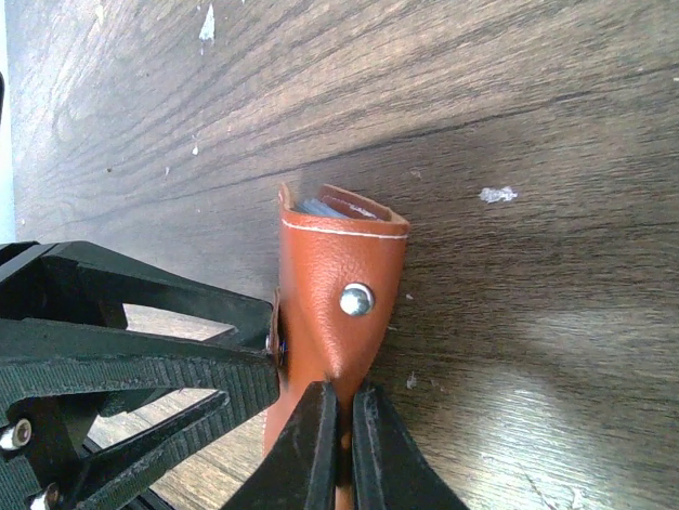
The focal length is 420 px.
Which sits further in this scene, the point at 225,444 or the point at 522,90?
the point at 225,444

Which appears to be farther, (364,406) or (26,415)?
(26,415)

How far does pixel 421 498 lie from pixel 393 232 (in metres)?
0.047

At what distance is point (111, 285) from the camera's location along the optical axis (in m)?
0.140

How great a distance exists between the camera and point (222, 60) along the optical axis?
0.636 ft

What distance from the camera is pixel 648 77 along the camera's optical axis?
0.086m

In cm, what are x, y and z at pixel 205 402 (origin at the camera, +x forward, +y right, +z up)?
(12.3, -3.9, -4.3)

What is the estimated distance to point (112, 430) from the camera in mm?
317

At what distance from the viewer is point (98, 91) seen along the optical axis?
0.311 metres

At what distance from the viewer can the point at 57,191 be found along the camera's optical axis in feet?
1.297

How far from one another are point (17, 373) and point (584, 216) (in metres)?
0.131

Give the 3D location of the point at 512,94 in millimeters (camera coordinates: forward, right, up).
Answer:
(104, 43, 40)

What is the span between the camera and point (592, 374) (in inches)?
3.71

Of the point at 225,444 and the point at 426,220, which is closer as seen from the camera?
the point at 426,220

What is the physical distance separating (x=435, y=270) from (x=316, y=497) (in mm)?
78

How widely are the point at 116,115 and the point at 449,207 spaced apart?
10.36 inches

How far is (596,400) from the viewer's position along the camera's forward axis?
0.308 ft

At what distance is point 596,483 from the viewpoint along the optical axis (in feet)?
0.310

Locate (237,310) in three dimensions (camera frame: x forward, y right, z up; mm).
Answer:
(149, -36, -19)

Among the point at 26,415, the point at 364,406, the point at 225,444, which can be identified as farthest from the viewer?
the point at 225,444

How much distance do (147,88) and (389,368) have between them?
222mm

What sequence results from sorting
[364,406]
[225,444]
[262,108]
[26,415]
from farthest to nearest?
[225,444] → [262,108] → [26,415] → [364,406]
